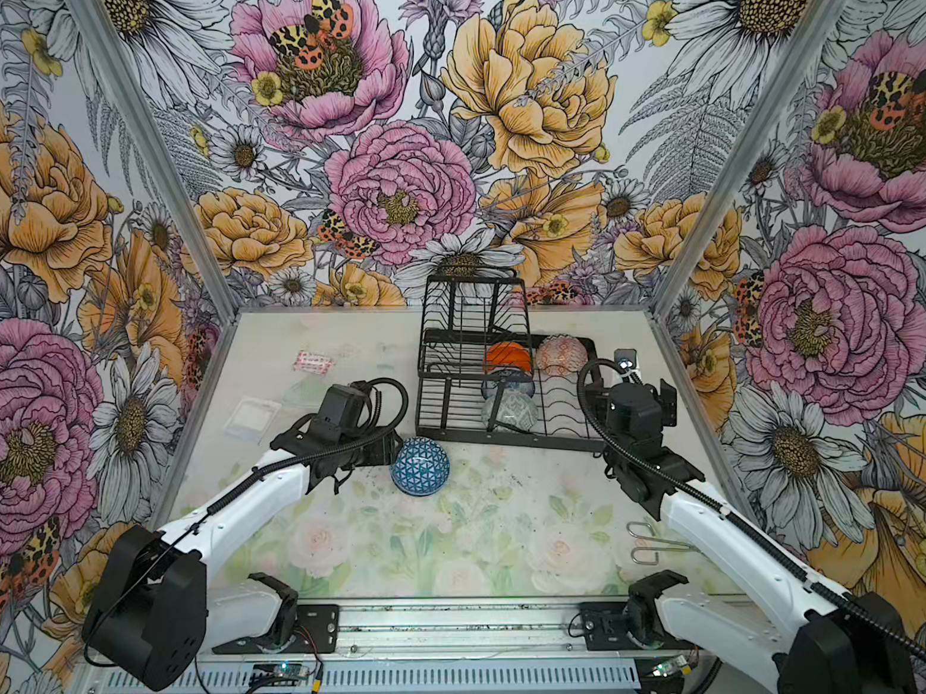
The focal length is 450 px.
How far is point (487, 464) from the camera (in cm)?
95.2
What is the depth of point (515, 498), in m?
0.907
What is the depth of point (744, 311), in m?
0.958
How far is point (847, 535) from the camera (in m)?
0.727
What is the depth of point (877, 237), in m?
0.676
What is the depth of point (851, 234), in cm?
71.7
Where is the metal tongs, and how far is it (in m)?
(628, 524), 0.868 m
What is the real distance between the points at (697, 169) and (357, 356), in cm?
88.0
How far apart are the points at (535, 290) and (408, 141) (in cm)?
53.2
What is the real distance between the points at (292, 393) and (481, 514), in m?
0.515
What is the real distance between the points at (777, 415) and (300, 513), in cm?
94.3
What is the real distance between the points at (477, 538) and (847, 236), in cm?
80.1
